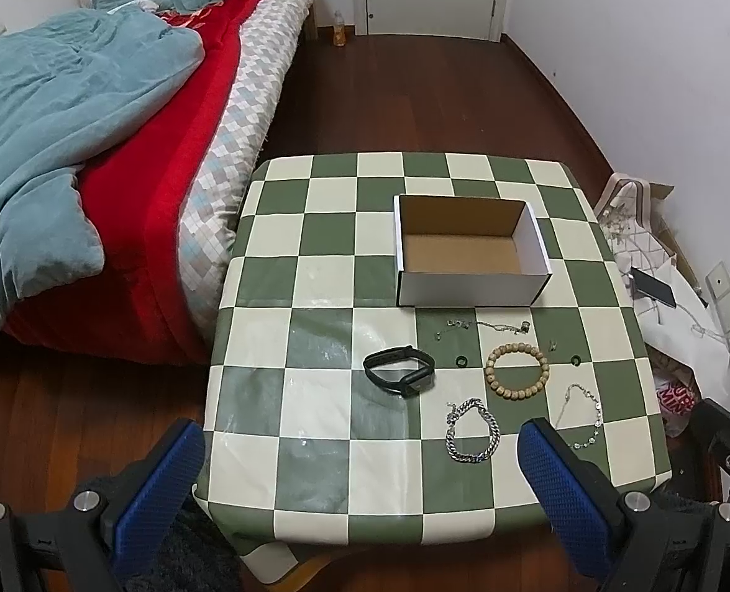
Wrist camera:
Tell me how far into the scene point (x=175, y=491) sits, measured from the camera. 8.2 centimetres
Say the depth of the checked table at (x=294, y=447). 36.7 centimetres
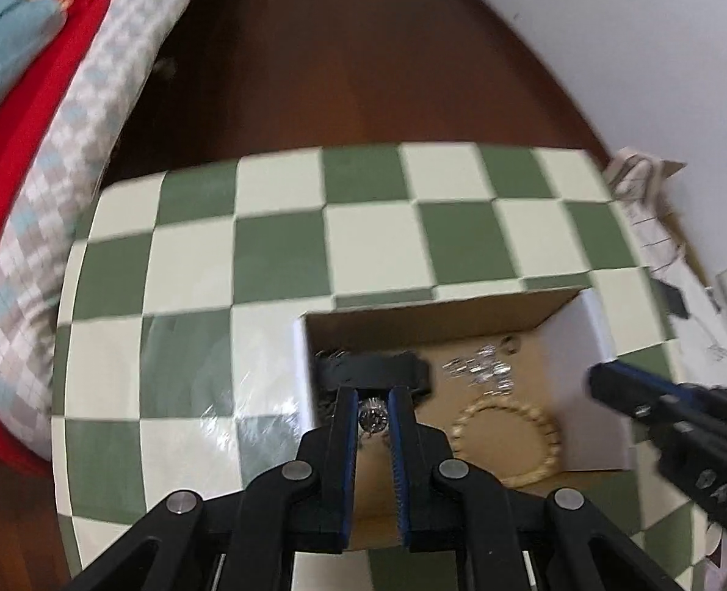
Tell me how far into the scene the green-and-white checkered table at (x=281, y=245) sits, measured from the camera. 28.0 centimetres
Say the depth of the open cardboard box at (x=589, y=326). 19.8 centimetres
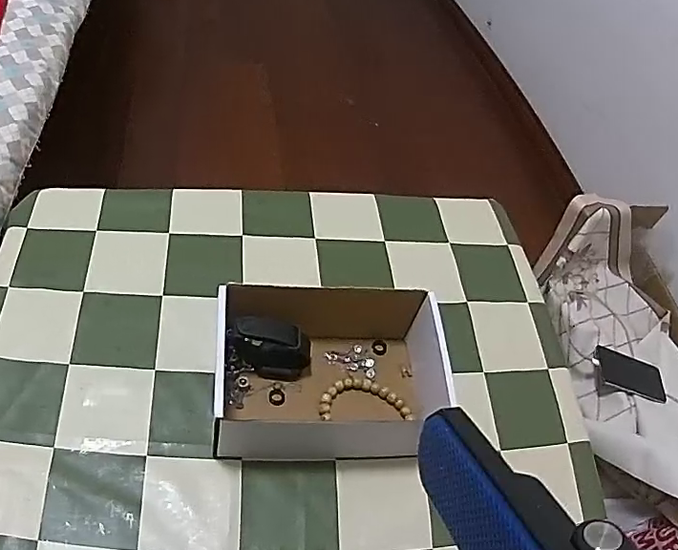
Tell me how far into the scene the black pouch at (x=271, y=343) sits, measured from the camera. 45.7 centimetres
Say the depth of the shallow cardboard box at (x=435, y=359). 46.3 centimetres
